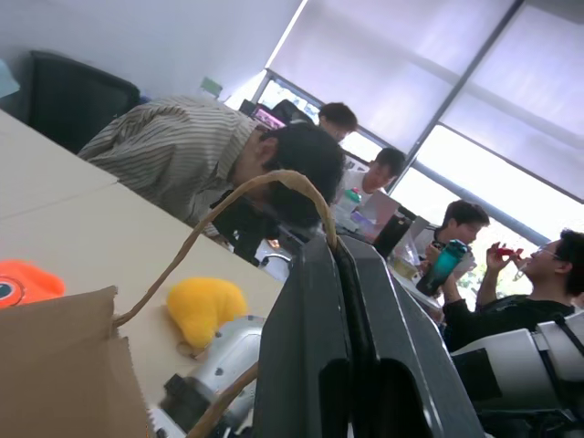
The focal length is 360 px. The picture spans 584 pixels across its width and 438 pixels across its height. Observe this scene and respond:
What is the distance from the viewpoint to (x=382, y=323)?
0.062 metres

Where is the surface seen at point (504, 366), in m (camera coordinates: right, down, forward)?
(0.178, 0.122, 0.299)

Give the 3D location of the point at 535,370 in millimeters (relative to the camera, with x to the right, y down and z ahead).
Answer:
(196, 120, 287)

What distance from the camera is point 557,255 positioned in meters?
1.068

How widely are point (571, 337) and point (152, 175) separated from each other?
0.846m

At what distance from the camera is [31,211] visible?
0.459m

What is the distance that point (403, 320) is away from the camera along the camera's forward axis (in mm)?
63

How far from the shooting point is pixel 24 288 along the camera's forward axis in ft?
1.095

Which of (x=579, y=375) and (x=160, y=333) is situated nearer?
(x=579, y=375)

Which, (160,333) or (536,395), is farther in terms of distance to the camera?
(160,333)

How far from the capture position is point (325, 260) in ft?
0.252

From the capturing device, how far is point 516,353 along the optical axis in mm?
300

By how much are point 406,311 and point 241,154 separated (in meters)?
0.849

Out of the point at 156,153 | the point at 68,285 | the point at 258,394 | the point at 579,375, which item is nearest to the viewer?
the point at 258,394

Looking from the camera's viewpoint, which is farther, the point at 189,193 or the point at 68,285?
the point at 189,193

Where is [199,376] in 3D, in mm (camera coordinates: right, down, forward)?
(-68, 114, 262)

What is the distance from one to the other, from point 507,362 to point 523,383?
0.018m

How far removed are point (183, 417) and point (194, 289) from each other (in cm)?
21.5

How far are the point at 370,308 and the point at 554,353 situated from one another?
310mm

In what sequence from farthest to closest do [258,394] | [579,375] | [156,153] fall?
[156,153], [579,375], [258,394]

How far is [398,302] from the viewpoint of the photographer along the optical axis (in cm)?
6.6

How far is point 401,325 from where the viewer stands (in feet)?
0.204

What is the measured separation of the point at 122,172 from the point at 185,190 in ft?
0.509
